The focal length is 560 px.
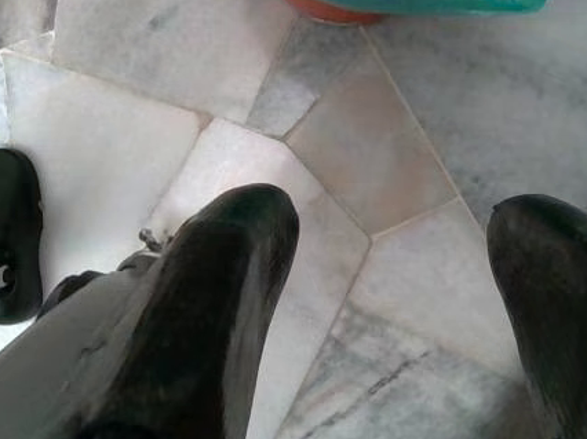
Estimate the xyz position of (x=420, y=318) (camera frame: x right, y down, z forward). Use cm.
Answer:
(15.2, 11.8, 65.3)

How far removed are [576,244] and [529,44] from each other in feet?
2.06

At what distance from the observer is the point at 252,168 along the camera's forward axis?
63.8 cm

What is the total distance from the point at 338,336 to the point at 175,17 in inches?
16.29

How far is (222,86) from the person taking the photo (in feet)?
2.06

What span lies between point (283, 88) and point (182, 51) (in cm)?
12.1

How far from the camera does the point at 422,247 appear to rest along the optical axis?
64.3 centimetres

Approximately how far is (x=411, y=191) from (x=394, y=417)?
0.27 meters

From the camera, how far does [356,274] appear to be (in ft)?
2.13

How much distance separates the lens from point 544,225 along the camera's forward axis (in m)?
0.08

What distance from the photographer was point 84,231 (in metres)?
0.65

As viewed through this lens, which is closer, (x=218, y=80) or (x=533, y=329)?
(x=533, y=329)

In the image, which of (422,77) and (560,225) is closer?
(560,225)

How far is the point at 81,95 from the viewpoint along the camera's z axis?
63.3 centimetres

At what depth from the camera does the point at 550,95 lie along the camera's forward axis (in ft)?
2.02

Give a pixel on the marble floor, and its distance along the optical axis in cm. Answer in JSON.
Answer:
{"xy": [455, 130], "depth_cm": 62.6}

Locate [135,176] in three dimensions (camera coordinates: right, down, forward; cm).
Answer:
(-17.8, -4.9, 64.1)
